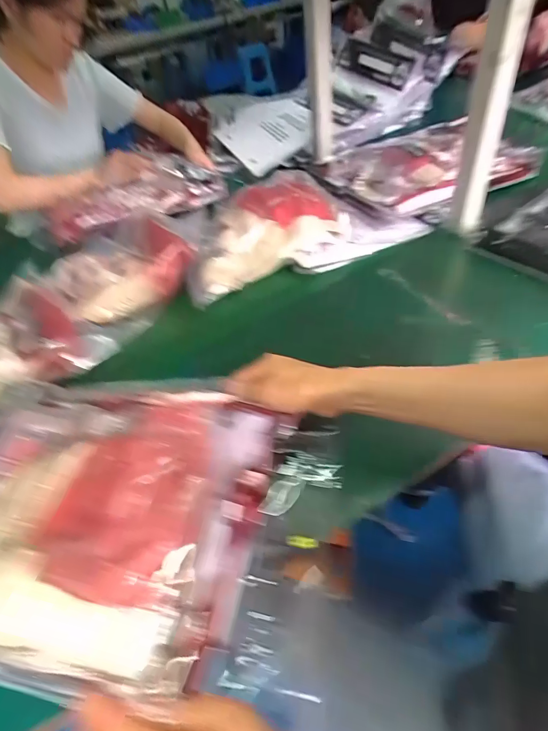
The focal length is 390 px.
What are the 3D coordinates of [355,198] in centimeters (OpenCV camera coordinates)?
(17.0, -34.9, 81.6)

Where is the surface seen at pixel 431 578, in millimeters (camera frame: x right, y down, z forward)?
(216, 291, 536)

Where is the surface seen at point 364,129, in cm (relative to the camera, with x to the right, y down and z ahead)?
(24.8, -64.4, 106.8)

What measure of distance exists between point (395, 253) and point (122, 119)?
932mm

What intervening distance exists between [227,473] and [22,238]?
108.2cm

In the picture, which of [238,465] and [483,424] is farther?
[238,465]

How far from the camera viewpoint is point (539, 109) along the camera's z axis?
3.377ft

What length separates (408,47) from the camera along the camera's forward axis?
109.4 centimetres

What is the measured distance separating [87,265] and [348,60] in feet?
3.40

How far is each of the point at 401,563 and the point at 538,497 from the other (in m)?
0.22

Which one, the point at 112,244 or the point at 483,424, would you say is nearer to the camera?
the point at 483,424

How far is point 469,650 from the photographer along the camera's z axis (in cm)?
48.5

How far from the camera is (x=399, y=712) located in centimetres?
45.0

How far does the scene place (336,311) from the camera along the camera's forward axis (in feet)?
2.17

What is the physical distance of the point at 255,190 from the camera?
0.82 m

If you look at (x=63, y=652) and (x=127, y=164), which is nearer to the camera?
(x=63, y=652)

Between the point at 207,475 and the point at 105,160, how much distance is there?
859mm

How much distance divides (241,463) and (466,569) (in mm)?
361

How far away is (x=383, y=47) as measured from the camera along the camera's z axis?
113.4 cm

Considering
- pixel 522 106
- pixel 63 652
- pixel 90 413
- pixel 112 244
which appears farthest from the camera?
pixel 522 106

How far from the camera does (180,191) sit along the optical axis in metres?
0.93

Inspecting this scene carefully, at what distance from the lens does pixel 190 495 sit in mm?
389

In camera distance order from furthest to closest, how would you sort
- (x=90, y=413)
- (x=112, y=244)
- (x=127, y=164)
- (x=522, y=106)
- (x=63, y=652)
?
(x=522, y=106)
(x=127, y=164)
(x=112, y=244)
(x=90, y=413)
(x=63, y=652)
